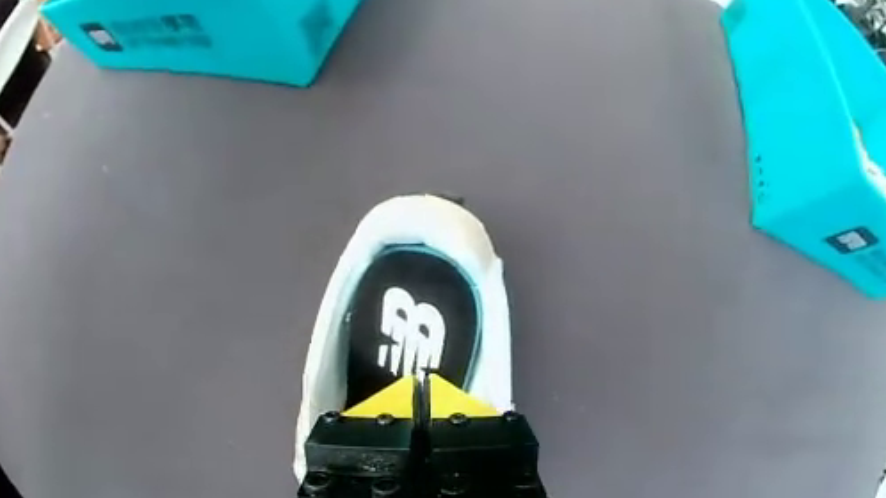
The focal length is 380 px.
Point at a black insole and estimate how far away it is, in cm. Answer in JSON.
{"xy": [415, 317], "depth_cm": 15.2}
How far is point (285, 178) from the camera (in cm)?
26.5
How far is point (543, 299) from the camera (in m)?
0.238
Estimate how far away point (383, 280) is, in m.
0.151
